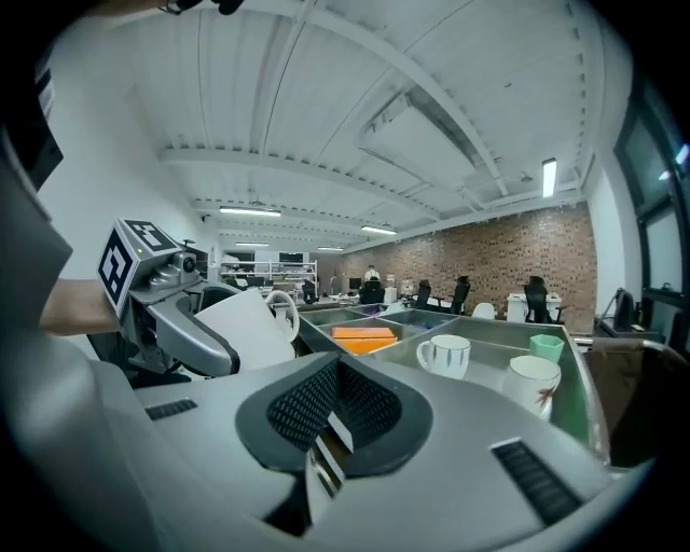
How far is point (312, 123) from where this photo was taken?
1.401 m

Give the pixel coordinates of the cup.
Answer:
[247,323]

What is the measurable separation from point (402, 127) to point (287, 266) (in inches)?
180.47

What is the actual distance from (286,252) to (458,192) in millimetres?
4639

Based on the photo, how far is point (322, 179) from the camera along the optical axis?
227.5 centimetres

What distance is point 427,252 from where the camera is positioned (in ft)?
14.051

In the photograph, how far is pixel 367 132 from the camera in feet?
4.757

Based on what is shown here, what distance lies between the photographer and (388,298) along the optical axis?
4.844m

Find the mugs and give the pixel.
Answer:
[444,353]

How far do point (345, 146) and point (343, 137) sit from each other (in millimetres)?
158

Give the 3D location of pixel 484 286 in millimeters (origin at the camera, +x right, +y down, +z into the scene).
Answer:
(3261, 278, 2972)

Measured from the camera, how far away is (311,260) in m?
5.462

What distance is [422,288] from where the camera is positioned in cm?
320.9

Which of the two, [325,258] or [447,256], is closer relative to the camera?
[447,256]

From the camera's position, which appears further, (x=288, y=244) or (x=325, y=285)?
(x=325, y=285)

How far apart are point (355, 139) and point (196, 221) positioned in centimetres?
375.4

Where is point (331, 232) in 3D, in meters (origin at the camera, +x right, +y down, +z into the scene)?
(-0.291, -1.361, 5.210)

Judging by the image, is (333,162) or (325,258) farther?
(325,258)

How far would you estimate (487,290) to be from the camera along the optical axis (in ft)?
9.535
